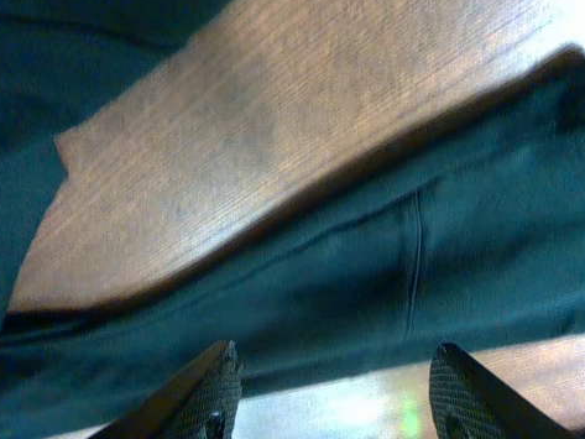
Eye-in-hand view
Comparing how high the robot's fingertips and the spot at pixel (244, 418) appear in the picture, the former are higher.
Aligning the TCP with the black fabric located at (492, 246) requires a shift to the right.
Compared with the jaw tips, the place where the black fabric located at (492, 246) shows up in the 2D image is higher.
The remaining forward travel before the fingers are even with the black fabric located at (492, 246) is 7.7 centimeters.
